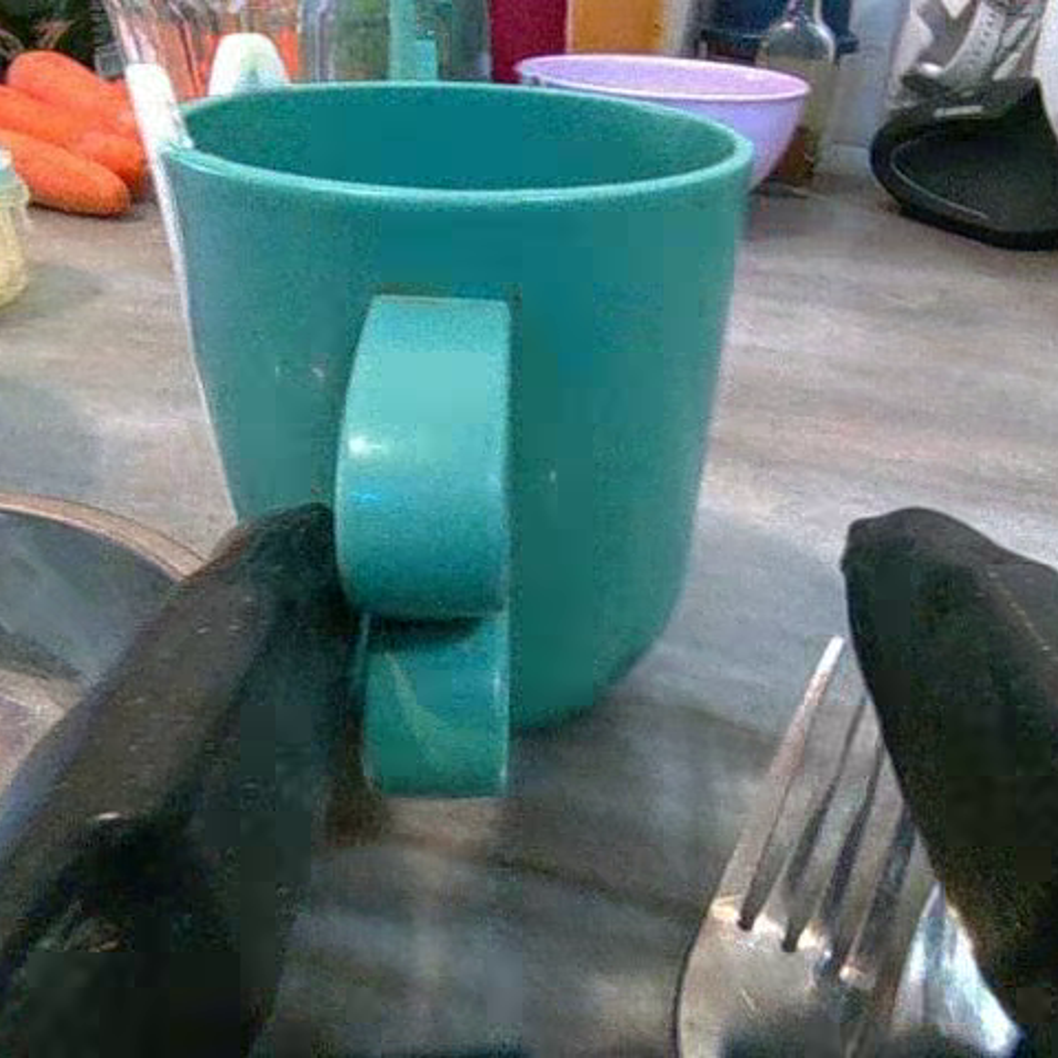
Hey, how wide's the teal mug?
6.8 centimetres
